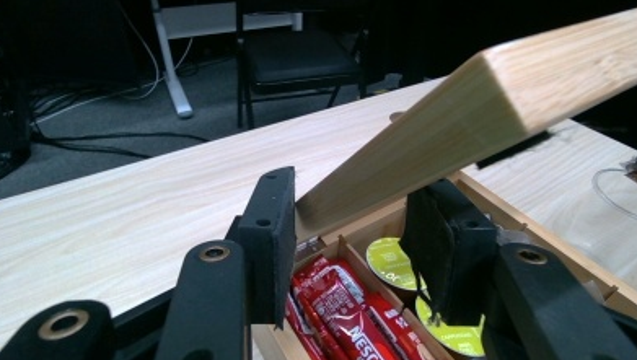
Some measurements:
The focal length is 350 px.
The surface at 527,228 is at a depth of 11.2 inches.
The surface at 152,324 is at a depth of 2.6 inches.
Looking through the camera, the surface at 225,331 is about 2.0 inches away.
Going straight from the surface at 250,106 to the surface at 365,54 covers 18.4 inches.
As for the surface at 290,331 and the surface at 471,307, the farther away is the surface at 290,331.
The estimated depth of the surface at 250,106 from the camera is 50.0 inches.
